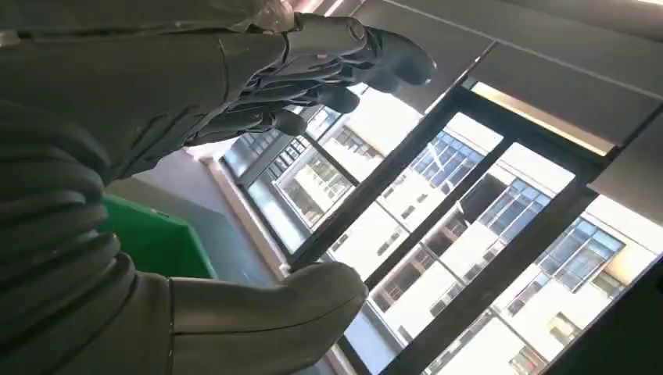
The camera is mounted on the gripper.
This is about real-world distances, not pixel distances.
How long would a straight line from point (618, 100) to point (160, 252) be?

2.361 metres

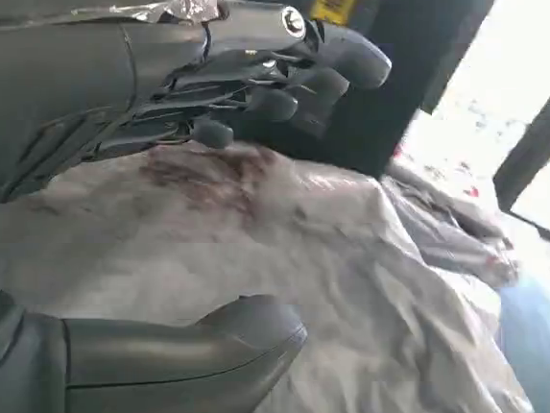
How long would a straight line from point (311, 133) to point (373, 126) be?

0.046 metres

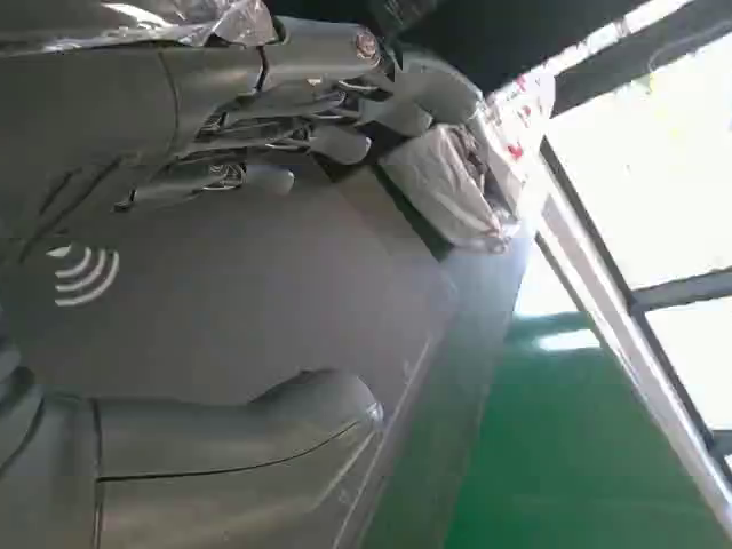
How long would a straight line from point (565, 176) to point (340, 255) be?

2.052 metres

